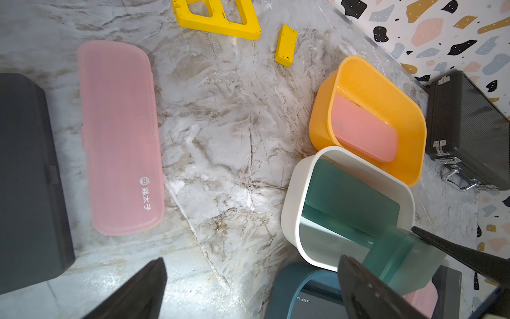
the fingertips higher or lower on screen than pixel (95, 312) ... Higher.
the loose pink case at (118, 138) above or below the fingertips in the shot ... Above.
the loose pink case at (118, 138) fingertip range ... 21.4 cm.
